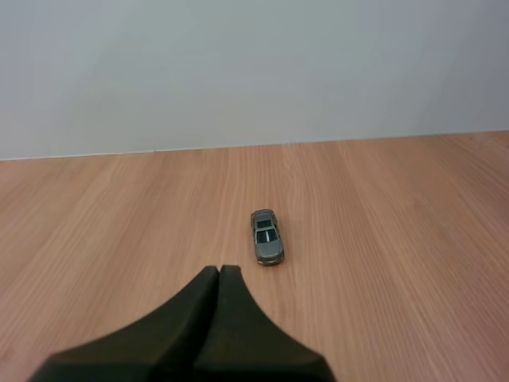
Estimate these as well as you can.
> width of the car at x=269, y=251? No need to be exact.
24 mm.
